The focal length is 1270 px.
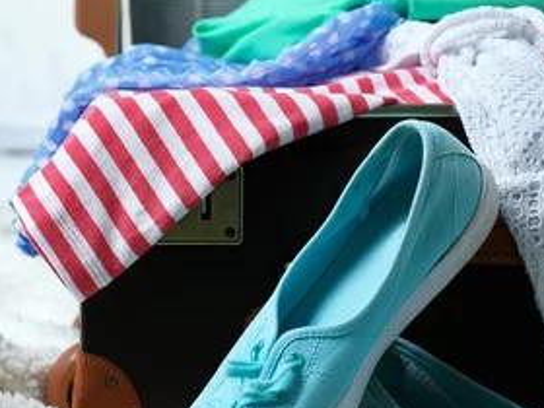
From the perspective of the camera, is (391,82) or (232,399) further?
(391,82)

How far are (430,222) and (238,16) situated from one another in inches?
18.5

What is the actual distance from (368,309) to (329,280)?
101 mm

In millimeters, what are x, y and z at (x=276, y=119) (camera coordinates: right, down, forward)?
(3, -56, 836)

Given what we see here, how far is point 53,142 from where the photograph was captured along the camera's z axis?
988mm

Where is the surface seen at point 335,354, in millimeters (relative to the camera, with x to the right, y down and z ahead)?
(37, 89, 754)

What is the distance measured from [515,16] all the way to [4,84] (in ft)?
3.22

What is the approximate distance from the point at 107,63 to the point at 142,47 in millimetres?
40

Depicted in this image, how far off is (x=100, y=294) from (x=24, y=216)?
0.24 ft

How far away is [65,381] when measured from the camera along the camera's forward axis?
35.4 inches

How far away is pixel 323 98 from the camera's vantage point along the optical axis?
852mm

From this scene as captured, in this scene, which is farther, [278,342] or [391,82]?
[391,82]

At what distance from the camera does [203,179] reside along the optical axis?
32.7 inches

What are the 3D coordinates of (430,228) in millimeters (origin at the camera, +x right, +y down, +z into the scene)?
(96, 15, 781)

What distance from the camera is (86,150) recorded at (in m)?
0.86

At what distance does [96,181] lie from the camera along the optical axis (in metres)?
0.86

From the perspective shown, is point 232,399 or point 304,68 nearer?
point 232,399

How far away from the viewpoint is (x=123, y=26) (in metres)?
1.39

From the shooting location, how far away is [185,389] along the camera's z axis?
881mm

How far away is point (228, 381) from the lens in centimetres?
78

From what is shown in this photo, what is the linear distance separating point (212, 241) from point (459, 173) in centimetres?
17
